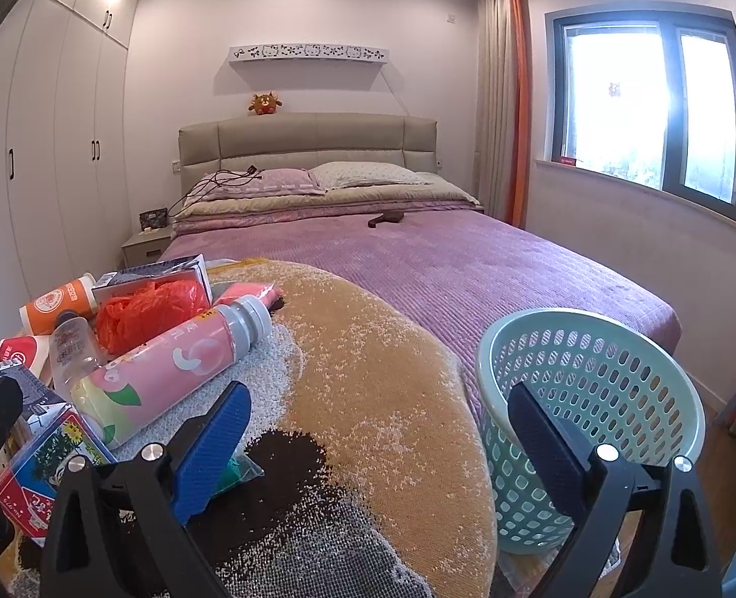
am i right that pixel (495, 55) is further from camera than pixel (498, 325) yes
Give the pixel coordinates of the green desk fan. not visible
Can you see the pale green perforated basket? yes
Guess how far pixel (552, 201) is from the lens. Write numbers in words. one hundred eighty-nine centimetres
